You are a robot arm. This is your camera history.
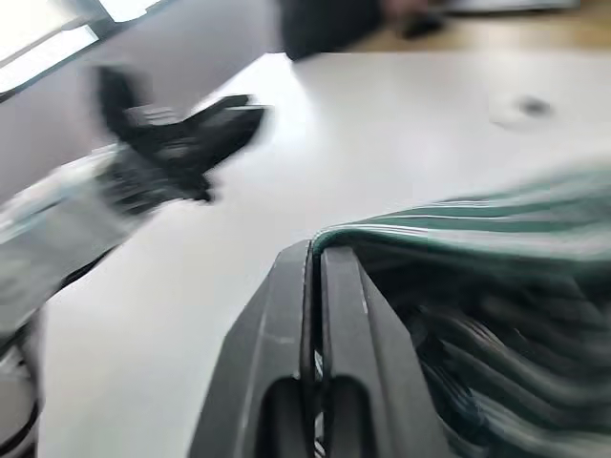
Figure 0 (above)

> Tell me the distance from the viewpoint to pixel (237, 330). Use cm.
Roughly 6.2cm from the viewpoint.
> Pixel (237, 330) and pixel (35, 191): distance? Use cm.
Close to 26.4cm.
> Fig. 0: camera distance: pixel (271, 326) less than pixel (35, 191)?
yes
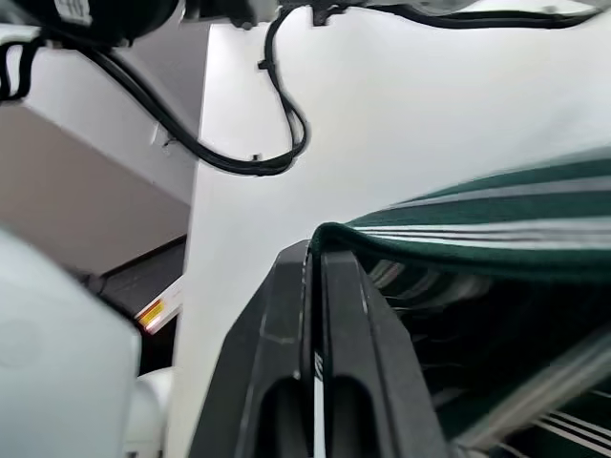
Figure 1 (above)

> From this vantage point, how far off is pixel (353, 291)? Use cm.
Depth: 6.6cm.
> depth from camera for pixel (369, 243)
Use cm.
8.9cm, roughly.
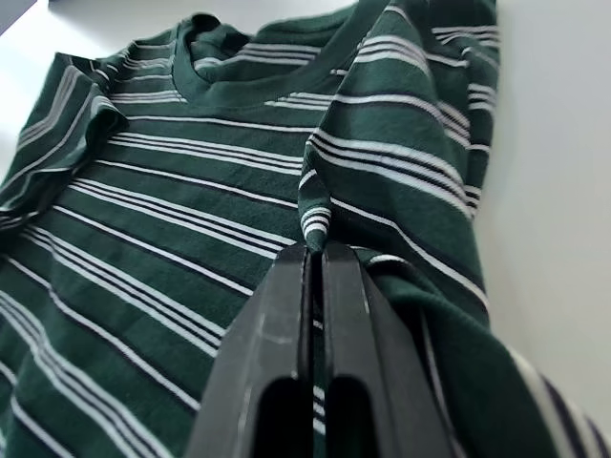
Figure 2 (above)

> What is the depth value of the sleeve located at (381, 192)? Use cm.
I'd say 10.2cm.
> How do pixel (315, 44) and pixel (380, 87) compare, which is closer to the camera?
Going with pixel (380, 87).
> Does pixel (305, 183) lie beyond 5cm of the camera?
yes
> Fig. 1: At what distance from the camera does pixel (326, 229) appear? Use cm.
Somewhere near 8.8cm.
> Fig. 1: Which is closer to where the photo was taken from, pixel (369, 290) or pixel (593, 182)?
Pixel (369, 290) sits closer.
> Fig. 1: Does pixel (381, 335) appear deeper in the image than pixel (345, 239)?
no
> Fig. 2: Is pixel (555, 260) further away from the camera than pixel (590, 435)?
yes
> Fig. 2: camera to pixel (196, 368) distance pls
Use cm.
Depth: 10.7cm.
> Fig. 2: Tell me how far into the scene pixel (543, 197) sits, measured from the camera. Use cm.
11.1cm.
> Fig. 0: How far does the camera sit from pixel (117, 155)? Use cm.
Pixel (117, 155) sits about 21.5cm away.
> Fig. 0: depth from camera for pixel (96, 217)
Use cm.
It's 23.1cm away.
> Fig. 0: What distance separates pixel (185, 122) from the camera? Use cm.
Maybe 22.4cm.
